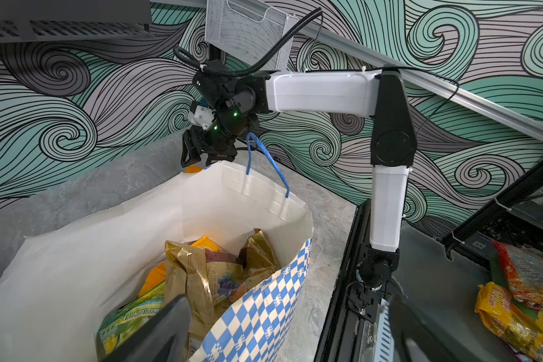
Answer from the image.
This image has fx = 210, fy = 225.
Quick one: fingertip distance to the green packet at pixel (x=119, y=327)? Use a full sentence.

The green packet at pixel (x=119, y=327) lies roughly 346 millimeters from the fingertips.

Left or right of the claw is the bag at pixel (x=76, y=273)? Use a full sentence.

To grasp the bag at pixel (x=76, y=273), the jaws have to slide left.

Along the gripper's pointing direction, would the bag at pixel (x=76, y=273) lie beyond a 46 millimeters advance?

yes

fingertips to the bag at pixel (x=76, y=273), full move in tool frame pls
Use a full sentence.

It's 244 millimeters to the left, 105 millimeters down and 111 millimeters forward in the gripper's frame.

